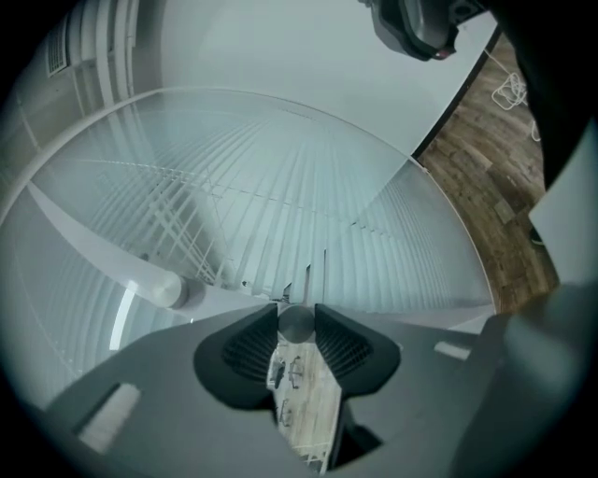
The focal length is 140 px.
the small round grey knob located at (295,323) depth: 10.0 centimetres
range the small round grey knob located at (295,323) to point (377,136): 104.2 centimetres
sensor-to-point (323,309) distance: 9.5 centimetres
point (341,343) range from camera: 6.6 centimetres
point (262,341) distance from viewpoint: 7.5 centimetres
point (377,136) vs point (254,344) nearer: Point (254,344)
measured distance point (404,155) to point (341,343): 115.3 centimetres
extra camera distance point (404,155) compared to point (266,327): 66.4 centimetres
